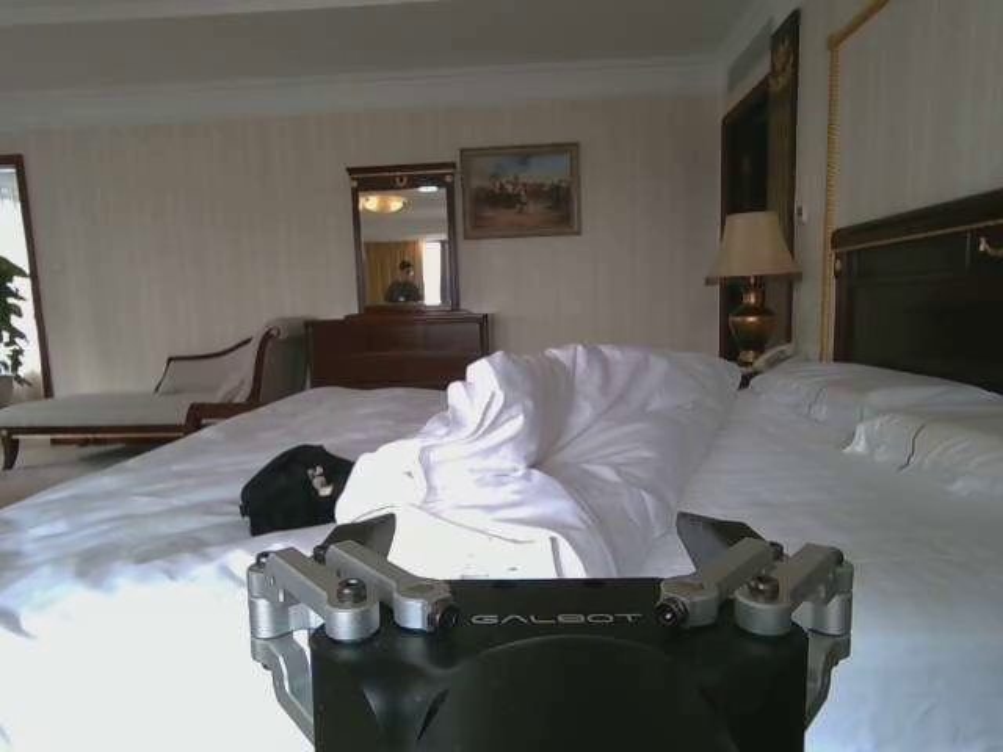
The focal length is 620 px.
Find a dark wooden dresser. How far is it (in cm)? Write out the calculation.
Location: (423, 348)
Edges: (309, 353), (488, 348)
Apparent size = √((488 - 309)² + (353 - 348)²) = 179 px
Physical size ≈ 112.2 cm
Depth = focal length · physical size / apparent size = 620 · 112.2 / 179 = 388.6 cm
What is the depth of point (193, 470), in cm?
119.5
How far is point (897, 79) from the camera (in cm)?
209.8
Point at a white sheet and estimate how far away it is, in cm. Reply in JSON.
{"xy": [917, 688], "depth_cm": 70.3}
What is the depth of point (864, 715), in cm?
70.9
